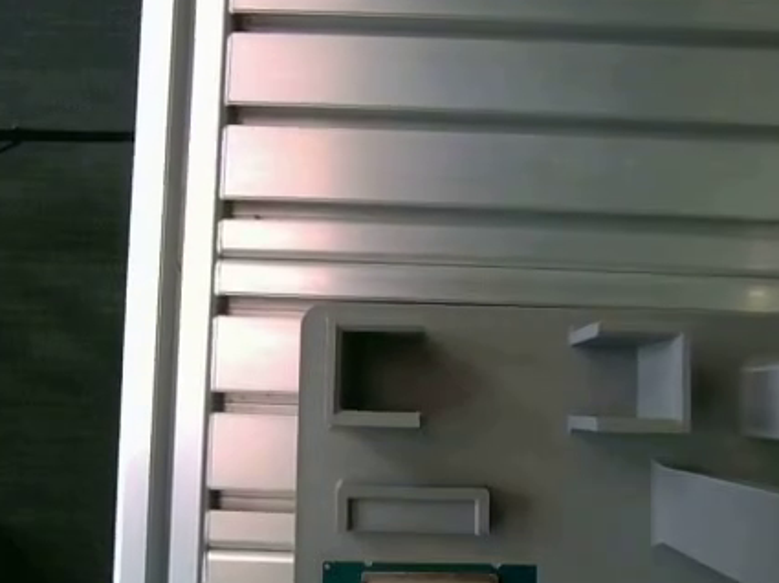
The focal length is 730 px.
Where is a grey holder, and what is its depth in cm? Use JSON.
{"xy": [646, 360], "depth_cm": 28.1}
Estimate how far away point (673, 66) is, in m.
0.301
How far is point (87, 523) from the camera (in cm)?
115.0
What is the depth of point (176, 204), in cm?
30.8
